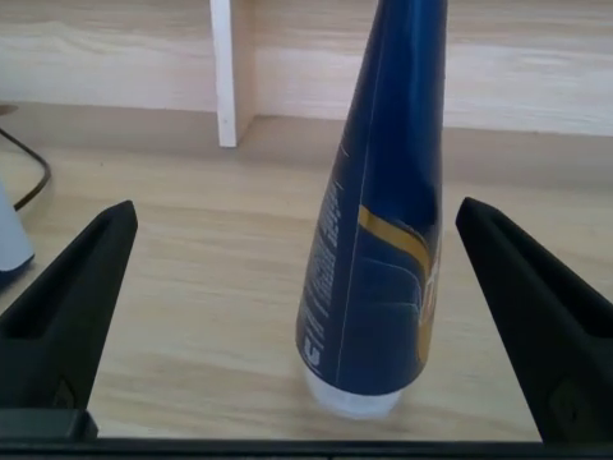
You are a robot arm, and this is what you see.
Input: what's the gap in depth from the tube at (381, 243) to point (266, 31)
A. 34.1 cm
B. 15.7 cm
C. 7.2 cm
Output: A
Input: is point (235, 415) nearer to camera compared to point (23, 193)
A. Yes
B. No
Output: A
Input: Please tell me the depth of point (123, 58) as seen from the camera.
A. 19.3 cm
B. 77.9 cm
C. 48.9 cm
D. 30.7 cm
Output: C
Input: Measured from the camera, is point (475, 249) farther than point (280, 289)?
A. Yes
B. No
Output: B
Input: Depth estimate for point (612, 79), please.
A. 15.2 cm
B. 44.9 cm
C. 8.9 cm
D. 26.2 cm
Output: B
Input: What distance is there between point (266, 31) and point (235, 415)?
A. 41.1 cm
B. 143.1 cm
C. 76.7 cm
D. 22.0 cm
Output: A
